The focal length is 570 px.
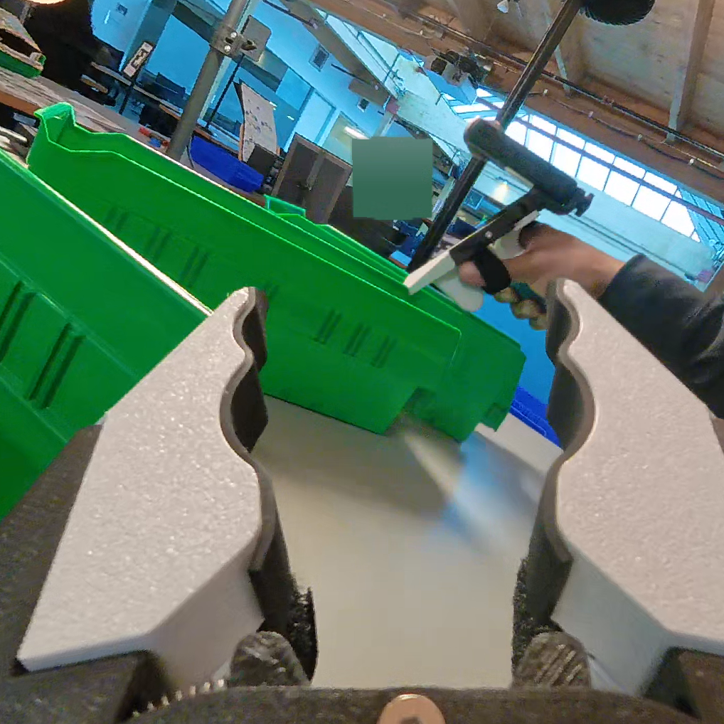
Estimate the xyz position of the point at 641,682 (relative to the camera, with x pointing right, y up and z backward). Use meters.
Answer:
(0.032, -0.036, -0.063)

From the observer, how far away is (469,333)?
0.495 meters

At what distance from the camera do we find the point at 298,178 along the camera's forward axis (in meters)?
2.183

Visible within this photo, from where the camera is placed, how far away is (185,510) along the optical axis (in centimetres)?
7.9

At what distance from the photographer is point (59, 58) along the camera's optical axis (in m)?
3.628

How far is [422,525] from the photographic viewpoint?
0.346 metres

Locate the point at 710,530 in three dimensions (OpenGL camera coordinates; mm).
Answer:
(45, -21, -70)

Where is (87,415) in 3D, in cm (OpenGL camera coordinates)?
(-7.3, -1.4, -16.4)

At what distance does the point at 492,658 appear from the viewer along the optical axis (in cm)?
26.4

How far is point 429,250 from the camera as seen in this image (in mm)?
1789

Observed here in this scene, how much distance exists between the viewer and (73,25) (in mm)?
3588

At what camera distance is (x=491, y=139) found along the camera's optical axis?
0.493 m
